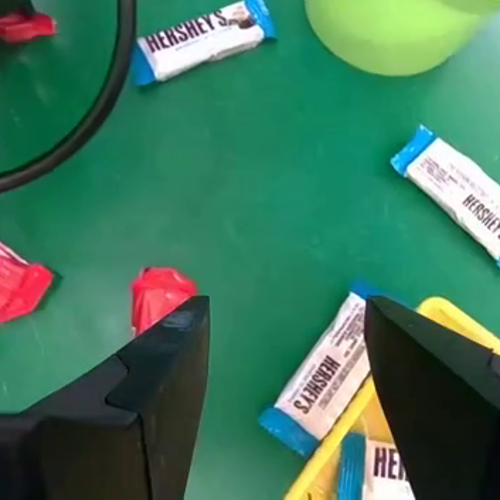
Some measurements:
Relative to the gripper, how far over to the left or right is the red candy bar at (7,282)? left by 14 cm
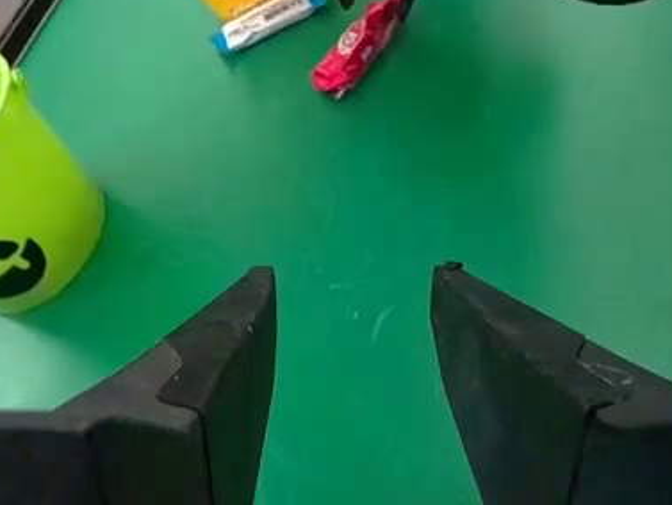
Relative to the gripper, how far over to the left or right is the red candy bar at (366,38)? right by 3 cm
